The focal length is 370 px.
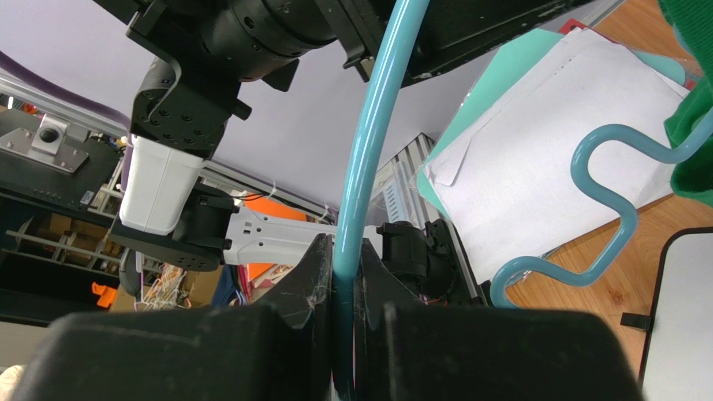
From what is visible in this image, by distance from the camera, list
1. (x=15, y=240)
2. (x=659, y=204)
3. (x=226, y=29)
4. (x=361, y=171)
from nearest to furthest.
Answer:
(x=361, y=171), (x=226, y=29), (x=659, y=204), (x=15, y=240)

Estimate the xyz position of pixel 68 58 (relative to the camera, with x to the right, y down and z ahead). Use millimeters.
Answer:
(-469, -231, 586)

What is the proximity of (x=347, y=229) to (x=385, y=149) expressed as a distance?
70.7cm

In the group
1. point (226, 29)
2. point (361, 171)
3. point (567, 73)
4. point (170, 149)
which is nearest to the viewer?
point (361, 171)

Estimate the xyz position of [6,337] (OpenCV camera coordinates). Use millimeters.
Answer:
(-2962, 1154, 3052)

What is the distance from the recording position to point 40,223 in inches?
139.57

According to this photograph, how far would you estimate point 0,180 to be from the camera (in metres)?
0.518

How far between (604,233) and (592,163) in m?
0.084

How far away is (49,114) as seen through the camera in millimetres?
629

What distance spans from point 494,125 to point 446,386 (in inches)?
23.05

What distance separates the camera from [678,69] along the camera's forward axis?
0.416 m

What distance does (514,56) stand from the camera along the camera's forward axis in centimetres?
56.7

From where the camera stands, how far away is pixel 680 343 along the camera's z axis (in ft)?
1.003

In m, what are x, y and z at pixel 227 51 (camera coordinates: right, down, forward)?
(-0.072, -0.083, 0.203)

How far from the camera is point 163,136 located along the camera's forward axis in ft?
0.833

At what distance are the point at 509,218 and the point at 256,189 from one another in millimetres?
520

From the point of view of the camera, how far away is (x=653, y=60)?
0.437 metres

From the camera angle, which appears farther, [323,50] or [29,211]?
[29,211]

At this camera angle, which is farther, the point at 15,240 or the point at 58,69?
the point at 15,240

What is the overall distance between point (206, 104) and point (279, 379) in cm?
21.5

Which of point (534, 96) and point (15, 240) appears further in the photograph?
point (15, 240)

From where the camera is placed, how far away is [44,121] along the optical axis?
0.625 m

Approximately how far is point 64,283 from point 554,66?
432.5cm
